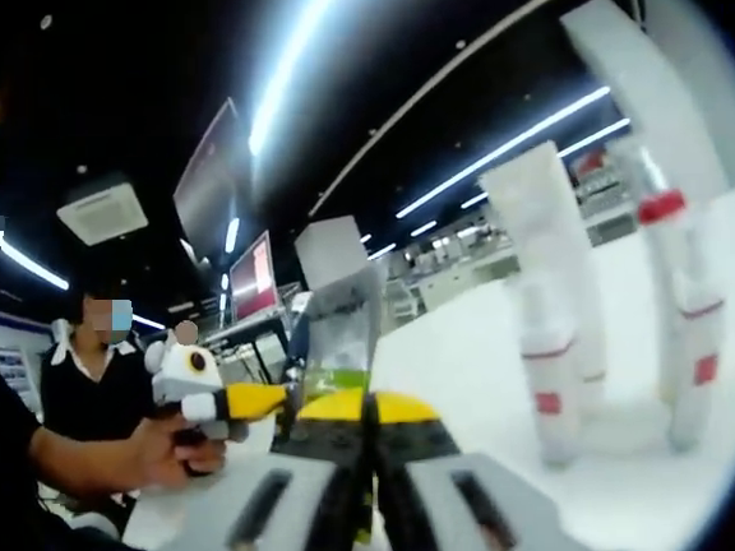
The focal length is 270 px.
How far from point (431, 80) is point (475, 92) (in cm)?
75.9

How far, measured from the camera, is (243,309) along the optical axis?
2.980 ft

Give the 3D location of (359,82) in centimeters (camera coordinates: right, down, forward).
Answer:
(-8.4, -184.7, 207.3)

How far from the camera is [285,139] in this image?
260.8 centimetres

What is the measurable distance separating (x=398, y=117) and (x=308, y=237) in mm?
3036

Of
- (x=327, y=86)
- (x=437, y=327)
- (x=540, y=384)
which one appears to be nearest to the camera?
(x=540, y=384)

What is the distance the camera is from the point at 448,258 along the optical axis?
557.3cm

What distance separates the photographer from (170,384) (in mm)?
195

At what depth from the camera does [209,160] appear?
2.495 feet

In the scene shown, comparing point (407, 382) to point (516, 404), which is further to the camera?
point (407, 382)

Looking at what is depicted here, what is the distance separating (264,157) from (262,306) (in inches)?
103.19

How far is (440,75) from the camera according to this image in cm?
207.3

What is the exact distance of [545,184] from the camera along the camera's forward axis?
0.426 ft

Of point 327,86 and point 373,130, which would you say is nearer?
point 327,86

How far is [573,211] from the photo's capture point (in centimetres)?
12.2

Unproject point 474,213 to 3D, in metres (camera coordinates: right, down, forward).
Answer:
(2.402, -1.399, 5.602)

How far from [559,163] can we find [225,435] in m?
0.342
